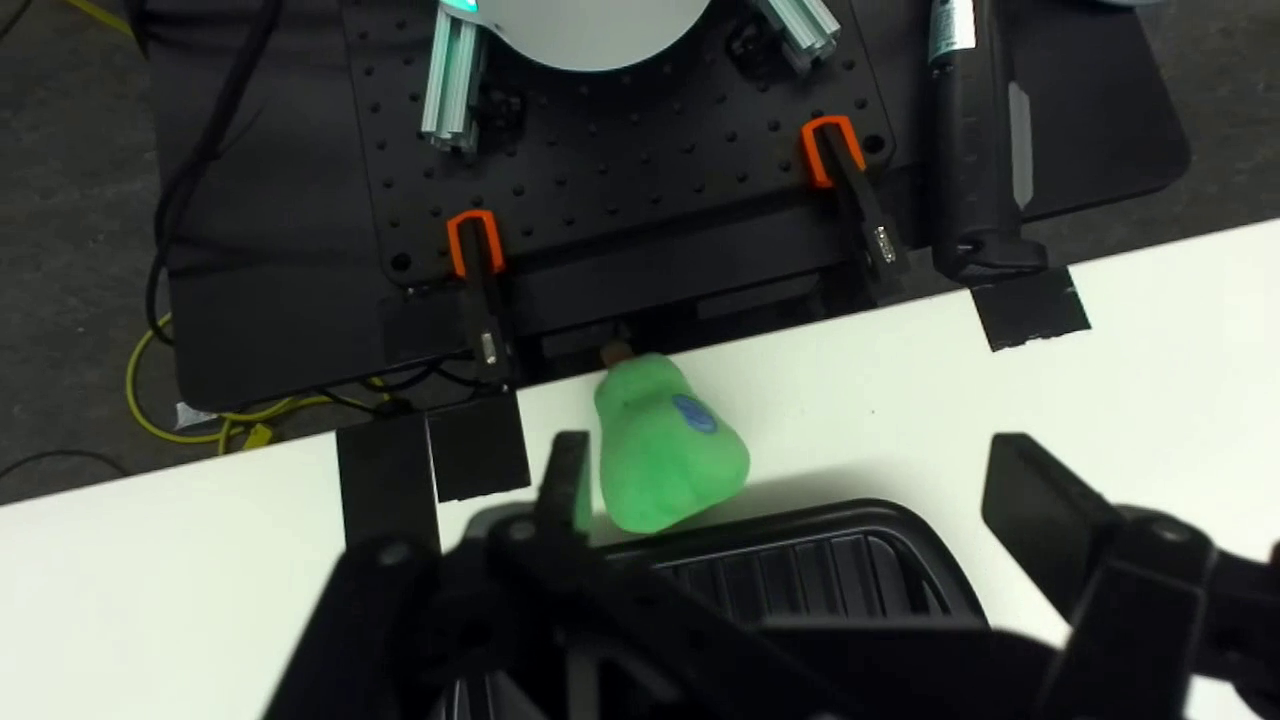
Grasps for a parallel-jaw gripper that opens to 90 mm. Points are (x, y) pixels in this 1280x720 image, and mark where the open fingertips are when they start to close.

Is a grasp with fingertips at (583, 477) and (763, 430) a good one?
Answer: Yes

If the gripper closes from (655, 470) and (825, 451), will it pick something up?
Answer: No

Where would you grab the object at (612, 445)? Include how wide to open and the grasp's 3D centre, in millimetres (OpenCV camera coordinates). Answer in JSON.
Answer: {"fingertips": [[583, 478], [751, 416]], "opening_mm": 82, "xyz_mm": [11, 39, 333]}

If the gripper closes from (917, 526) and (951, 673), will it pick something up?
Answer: No

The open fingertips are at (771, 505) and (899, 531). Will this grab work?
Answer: No

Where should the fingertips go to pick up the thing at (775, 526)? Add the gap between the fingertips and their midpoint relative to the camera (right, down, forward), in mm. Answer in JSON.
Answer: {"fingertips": [[873, 481], [909, 627]], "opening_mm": 68, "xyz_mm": [117, 90, 347]}

